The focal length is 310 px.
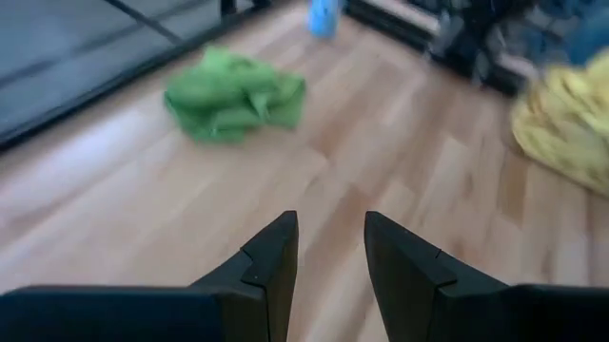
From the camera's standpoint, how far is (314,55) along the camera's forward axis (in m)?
0.555

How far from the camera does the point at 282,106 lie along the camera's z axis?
44.4cm

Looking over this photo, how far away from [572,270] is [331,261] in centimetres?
31.4

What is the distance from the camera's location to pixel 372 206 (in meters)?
0.383

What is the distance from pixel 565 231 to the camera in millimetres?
421

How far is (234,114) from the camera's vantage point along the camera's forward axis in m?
0.403

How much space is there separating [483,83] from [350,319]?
1.800ft

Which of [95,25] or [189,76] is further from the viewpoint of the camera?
[95,25]

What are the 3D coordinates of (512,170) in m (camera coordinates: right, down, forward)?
(0.319, -0.005, 0.474)

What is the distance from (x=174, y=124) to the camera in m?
0.398

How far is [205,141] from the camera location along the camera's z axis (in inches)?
15.42

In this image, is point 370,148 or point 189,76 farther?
point 370,148

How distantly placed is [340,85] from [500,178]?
11.31 inches

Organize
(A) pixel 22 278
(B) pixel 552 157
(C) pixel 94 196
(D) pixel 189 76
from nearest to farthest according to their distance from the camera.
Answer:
(A) pixel 22 278
(C) pixel 94 196
(D) pixel 189 76
(B) pixel 552 157

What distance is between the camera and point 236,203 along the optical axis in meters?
0.348

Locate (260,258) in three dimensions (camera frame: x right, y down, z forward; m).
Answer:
(-0.010, 0.019, 0.070)

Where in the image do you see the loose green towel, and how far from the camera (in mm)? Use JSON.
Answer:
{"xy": [230, 96], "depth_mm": 391}

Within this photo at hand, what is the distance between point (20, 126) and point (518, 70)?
0.838 metres
